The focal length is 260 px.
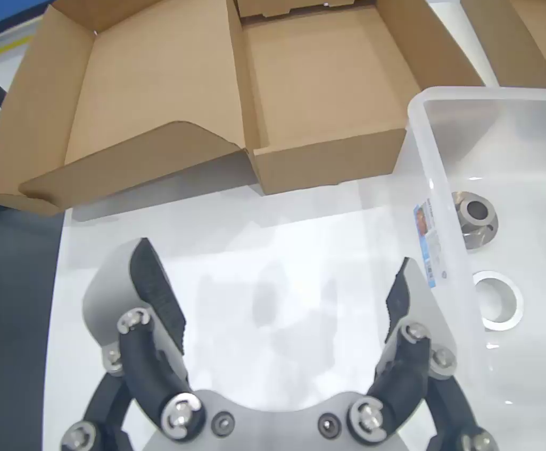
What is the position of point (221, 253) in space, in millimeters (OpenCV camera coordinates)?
(-53, 29, 257)

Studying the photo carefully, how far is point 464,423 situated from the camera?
0.065 meters

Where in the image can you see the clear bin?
[432,169]

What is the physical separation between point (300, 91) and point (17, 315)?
1.975 ft

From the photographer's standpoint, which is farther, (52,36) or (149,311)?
(52,36)

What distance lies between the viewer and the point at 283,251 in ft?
0.824

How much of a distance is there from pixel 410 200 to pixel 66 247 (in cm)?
35.6

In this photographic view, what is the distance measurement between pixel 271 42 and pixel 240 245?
30.4cm

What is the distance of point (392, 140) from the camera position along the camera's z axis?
0.227m

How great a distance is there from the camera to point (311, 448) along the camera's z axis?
5.2 cm

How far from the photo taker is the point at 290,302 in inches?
9.11

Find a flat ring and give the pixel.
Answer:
(500, 301)

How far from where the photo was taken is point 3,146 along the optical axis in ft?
0.738

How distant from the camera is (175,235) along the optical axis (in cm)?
27.0

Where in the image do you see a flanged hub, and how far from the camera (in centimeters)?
(474,219), 23.2 centimeters

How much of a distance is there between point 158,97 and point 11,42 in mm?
2208

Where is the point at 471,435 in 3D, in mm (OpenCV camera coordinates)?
(55, 57, 61)

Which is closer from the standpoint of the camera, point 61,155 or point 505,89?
point 505,89

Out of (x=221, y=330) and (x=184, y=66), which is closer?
(x=221, y=330)

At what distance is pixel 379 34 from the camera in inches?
14.32
